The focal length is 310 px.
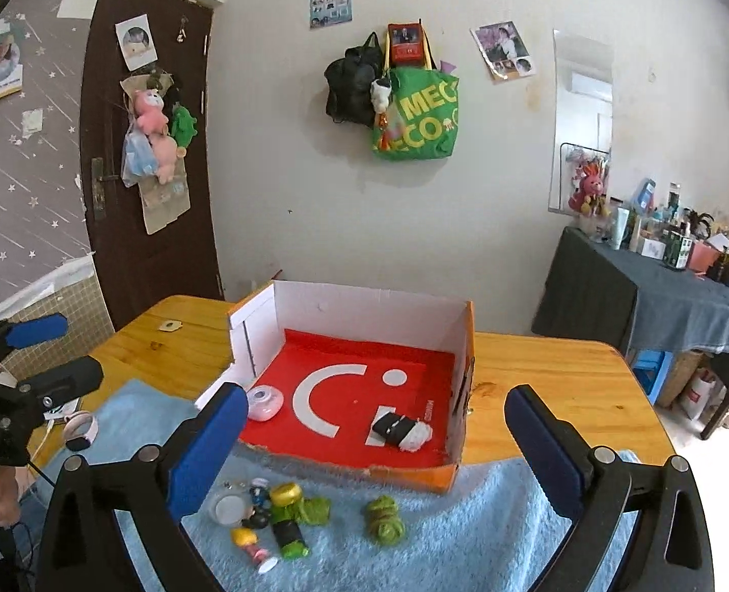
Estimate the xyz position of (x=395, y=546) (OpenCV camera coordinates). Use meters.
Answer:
(0.024, 0.204, 0.197)

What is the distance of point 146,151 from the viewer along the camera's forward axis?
926mm

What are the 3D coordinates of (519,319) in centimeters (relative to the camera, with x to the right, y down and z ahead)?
(72.7, 11.0, 136.0)

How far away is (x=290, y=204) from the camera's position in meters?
1.406

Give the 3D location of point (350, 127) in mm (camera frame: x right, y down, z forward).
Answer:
(-63, -701, 1181)

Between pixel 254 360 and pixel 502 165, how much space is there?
1154 mm

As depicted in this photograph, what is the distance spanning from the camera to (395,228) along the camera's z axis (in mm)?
1333

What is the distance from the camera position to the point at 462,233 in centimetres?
126.4

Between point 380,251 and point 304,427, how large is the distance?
1139 millimetres

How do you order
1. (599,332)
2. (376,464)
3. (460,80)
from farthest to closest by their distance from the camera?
1. (460,80)
2. (599,332)
3. (376,464)

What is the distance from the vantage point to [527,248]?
3.985ft

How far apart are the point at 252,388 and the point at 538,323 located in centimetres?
133.4

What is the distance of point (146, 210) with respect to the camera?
3.576 ft

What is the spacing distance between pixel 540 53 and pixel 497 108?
33.5 cm

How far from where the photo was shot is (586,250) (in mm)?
899

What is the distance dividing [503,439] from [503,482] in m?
0.064

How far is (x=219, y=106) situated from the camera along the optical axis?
125.1 centimetres

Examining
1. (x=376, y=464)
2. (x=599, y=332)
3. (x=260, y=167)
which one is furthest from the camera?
(x=260, y=167)

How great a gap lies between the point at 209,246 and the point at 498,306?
1.511 m

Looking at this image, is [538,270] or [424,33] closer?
[424,33]

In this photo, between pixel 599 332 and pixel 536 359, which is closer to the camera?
pixel 536 359

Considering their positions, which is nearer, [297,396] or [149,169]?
[297,396]

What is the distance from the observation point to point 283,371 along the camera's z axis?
41.0 centimetres
